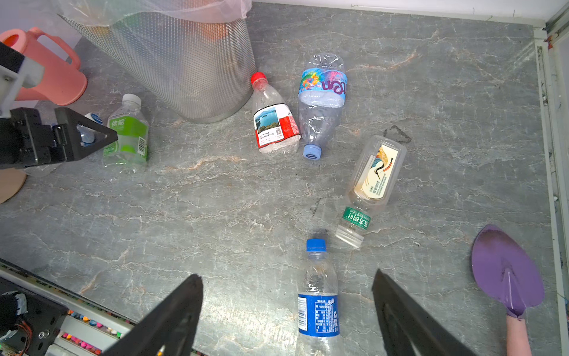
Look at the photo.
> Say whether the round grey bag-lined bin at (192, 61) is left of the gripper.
Yes
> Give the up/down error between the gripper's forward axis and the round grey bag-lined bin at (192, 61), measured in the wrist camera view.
3.7 inches up
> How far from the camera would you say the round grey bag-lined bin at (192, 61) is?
Approximately 11.3 inches
